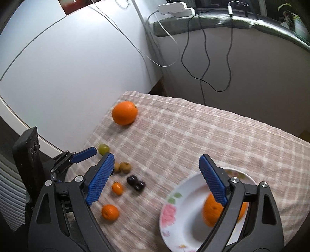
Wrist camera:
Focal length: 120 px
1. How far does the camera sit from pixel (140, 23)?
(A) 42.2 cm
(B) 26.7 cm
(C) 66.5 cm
A
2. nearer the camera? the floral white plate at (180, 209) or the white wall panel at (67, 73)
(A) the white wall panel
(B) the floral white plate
B
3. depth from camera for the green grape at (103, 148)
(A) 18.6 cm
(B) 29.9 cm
B
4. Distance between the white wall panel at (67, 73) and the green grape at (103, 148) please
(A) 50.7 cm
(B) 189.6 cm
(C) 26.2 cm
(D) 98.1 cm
C
